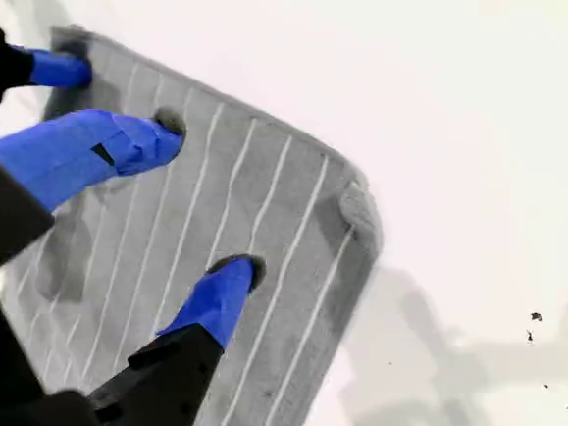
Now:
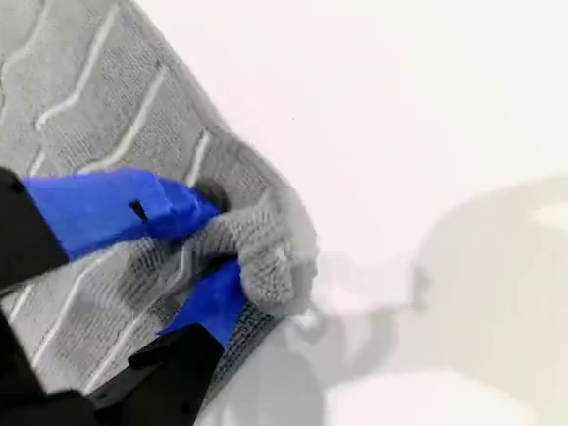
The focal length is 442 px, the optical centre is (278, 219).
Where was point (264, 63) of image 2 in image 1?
[362, 108]
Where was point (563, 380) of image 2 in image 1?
out of view
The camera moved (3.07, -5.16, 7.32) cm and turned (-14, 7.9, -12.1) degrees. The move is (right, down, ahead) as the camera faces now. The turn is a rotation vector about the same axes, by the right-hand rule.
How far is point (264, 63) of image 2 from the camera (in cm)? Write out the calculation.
Match in image 1: (362, 108)
Lens distortion: small
With the camera's turn undone = (362, 108) rotated by (14, -7.9, 12.1) degrees = (340, 4)
Parallax in x = 340 − 264 = 76 px
Pixels from centre = 340 − 278 = 62 px
Depth = (focal length × move right − pixels from centre × move ahead) / parallax = (442 × 3.07 − 62 × 7.32) / 76 = (1356.94 − 453.84) / 76 = 903.1 / 76 = 11.9 cm
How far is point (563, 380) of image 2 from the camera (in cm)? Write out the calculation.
Match in image 1: out of view, so can't triangulate
Estimated depth ≈ 10.1 cm
